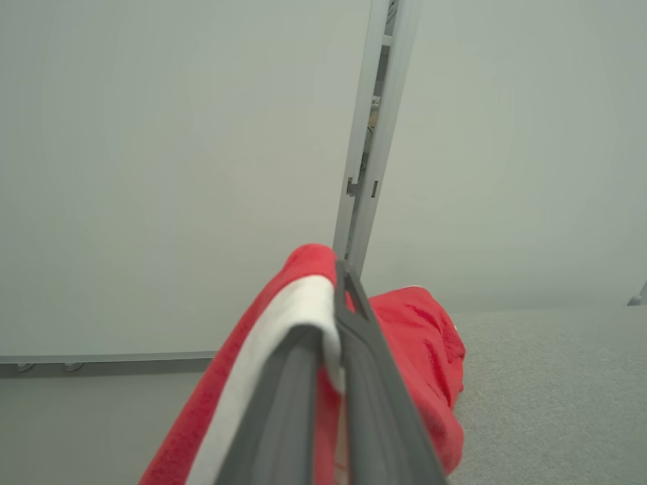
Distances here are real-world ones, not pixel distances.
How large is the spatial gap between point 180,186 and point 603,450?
2.178 ft

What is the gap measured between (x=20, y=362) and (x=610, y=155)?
139.1cm

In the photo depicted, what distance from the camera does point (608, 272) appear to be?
93.4 centimetres

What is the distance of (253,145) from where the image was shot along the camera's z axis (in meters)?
0.592

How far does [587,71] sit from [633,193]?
380mm

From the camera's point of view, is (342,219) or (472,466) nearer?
(472,466)

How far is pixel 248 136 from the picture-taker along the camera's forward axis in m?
0.584

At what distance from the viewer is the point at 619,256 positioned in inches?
36.11

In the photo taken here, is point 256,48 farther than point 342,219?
No

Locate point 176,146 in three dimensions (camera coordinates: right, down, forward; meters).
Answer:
(-0.251, -0.165, 0.562)

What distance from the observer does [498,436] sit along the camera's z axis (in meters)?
0.305

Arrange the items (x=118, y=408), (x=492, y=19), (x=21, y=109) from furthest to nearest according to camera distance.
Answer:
(x=118, y=408) → (x=492, y=19) → (x=21, y=109)

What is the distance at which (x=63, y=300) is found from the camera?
0.618m

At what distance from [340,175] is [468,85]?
30.1 centimetres

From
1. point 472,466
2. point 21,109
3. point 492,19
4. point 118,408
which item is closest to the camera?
point 472,466

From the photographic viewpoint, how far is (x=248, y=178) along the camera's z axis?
2.011 feet

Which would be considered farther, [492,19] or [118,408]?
[118,408]

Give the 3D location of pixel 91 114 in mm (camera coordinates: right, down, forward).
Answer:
(-370, -204, 511)

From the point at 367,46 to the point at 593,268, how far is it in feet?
2.840

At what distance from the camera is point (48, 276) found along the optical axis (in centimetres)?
59.5

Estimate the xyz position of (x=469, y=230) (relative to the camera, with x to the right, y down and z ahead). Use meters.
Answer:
(0.339, -0.026, 0.770)

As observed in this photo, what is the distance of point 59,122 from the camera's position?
0.505 meters

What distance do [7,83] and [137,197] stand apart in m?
0.243
